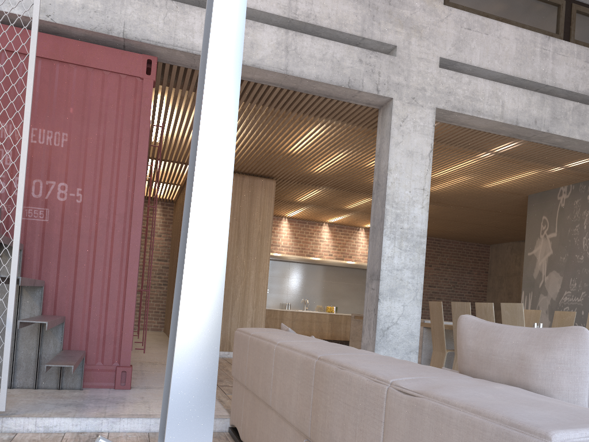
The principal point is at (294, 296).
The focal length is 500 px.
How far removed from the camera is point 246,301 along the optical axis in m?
8.85

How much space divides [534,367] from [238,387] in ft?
7.97

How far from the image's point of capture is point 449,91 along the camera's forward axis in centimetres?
555

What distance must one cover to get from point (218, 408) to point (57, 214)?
2243mm

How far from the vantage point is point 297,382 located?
230 centimetres

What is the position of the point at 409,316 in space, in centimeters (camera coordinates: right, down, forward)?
(124, 21, 542)

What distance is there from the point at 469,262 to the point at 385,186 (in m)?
10.5

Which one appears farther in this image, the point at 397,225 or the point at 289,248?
the point at 289,248

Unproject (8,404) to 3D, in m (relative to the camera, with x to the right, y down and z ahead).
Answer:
(-2.10, 0.79, 3.70)

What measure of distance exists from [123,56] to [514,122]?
428 cm

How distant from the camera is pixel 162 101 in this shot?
233 inches

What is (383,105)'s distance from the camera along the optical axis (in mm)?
5550

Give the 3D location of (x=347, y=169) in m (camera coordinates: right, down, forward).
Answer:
(0.86, -2.07, 8.21)

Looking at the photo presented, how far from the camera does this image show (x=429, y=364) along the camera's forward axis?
24.7ft

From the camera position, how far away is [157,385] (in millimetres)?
4913

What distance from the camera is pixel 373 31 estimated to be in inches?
207

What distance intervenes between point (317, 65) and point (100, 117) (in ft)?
7.10

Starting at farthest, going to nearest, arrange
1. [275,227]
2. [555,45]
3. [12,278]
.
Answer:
1. [275,227]
2. [555,45]
3. [12,278]

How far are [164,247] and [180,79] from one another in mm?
7334

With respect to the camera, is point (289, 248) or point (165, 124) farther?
point (289, 248)

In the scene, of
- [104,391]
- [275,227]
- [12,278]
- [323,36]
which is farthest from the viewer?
[275,227]

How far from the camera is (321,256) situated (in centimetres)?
1354

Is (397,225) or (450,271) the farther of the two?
(450,271)
